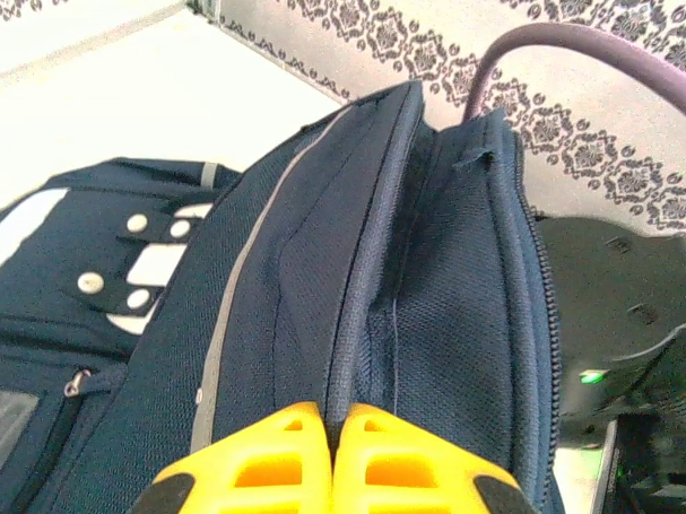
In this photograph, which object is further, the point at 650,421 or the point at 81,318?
the point at 81,318

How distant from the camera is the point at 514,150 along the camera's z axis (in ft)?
0.445

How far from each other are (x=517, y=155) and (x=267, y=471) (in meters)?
0.113

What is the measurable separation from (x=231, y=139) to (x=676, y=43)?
46.6 centimetres

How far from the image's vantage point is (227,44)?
61.4 centimetres

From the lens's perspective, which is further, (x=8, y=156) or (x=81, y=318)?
(x=8, y=156)

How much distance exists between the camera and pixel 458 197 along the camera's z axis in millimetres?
132

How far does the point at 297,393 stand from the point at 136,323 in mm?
239

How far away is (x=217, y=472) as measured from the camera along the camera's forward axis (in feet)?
0.209

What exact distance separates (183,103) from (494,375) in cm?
52.3

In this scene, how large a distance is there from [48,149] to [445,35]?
469 millimetres

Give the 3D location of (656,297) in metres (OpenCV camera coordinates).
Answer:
(0.099, 0.013, 0.142)

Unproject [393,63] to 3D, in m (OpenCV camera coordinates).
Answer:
(0.069, -0.263, 0.612)

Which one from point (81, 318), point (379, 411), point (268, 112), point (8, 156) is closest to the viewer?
point (379, 411)

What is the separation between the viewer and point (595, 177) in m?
0.567

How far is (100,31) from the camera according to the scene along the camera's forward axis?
56.2cm

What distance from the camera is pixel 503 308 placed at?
0.105 metres

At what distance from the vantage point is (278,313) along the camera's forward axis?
0.125m

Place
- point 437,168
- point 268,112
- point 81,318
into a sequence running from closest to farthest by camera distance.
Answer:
point 437,168, point 81,318, point 268,112

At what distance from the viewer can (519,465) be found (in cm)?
9.0

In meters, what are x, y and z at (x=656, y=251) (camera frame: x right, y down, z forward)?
(0.106, -0.002, 0.152)

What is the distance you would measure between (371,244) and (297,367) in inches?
1.34

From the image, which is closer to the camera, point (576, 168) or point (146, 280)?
point (146, 280)
